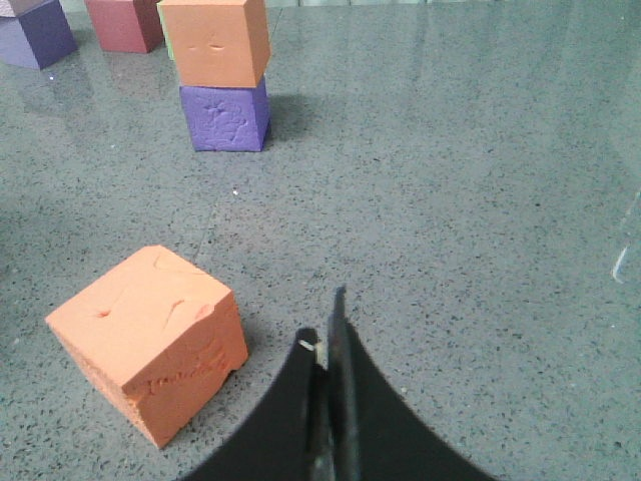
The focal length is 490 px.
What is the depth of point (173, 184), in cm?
39.7
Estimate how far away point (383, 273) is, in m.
0.318
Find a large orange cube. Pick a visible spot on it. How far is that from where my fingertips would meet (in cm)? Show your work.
Where the fingertips would meet: pixel (329, 364), depth ≈ 11.7 cm
Large orange cube: pixel (218, 37), depth ≈ 35.6 cm
Forward = object depth - fingertip depth = 35.6 - 11.7 = 23.9 cm
Right of the fingertips ≈ -7.4 cm
Down from the fingertips ≈ -16.9 cm
Straight-line distance = √(forward² + right² + down²) = √(23.9² + (-7.4)² + (-16.9)²) = 30.2 cm
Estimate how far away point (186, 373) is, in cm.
23.3
